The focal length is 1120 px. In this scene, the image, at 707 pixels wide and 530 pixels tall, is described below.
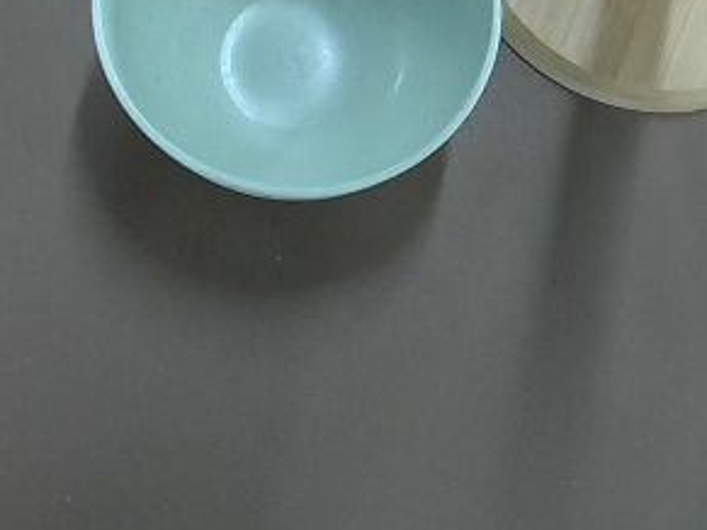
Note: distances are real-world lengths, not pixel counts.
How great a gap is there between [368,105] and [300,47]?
3.5cm

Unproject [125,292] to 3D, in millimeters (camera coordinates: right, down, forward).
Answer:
(-80, 10, 395)

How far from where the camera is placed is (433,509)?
39.0 cm

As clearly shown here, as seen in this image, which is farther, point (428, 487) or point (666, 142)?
point (666, 142)

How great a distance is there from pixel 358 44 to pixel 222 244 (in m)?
0.088

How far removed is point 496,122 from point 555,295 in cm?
6.7

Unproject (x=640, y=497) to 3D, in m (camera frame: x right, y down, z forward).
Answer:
(0.098, 0.079, 0.397)

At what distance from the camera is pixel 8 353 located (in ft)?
1.273

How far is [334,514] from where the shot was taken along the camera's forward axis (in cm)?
38.7

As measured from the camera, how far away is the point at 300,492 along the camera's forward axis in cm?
38.8

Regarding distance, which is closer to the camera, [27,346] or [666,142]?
[27,346]

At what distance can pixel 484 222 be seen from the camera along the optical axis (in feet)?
1.348

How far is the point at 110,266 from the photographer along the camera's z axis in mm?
396

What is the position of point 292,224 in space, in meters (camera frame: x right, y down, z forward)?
(-0.022, -0.015, 0.405)

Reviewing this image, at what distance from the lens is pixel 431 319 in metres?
0.402

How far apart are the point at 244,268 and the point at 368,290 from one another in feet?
0.147

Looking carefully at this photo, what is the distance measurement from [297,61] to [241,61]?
2.1 centimetres

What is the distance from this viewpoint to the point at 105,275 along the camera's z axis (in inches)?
15.58

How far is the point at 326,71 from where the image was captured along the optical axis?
1.337 ft

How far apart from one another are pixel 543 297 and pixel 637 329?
0.035 metres
